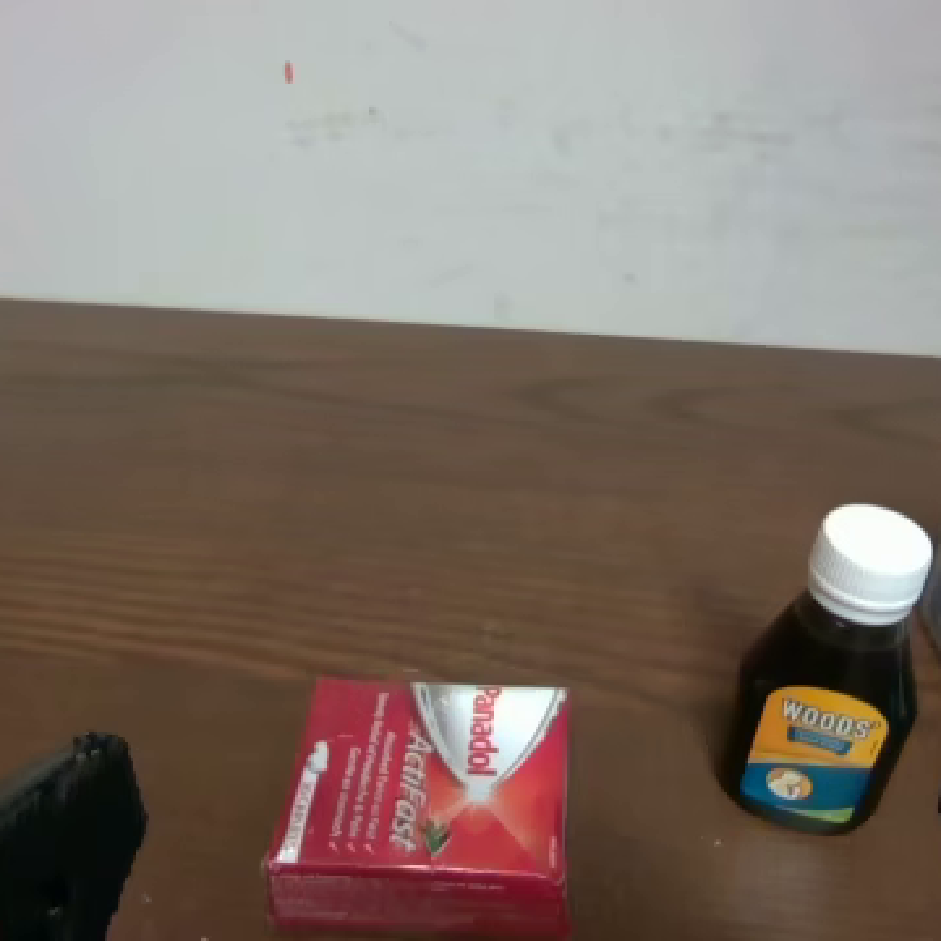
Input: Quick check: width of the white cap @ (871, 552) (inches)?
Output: 1.2 in
